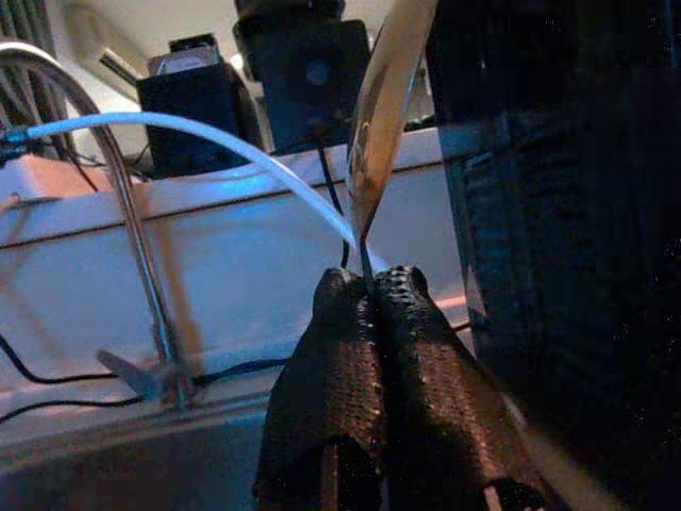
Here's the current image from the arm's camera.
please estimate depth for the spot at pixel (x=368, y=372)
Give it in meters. 0.064 meters
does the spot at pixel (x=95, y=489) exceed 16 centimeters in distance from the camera Yes
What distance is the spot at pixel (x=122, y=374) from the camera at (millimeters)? 389 millimeters
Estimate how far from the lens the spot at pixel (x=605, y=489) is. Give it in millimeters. 220 millimeters
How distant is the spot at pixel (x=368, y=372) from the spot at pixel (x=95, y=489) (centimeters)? 43.3 centimeters
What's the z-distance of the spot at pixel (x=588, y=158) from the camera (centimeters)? 18.4 centimeters
